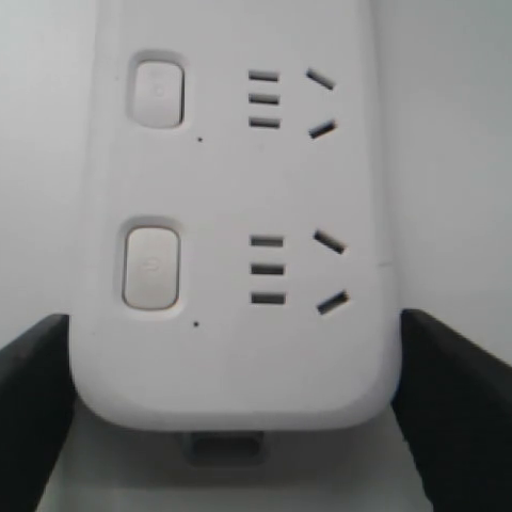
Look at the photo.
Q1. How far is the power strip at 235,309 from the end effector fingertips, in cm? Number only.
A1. 2.0

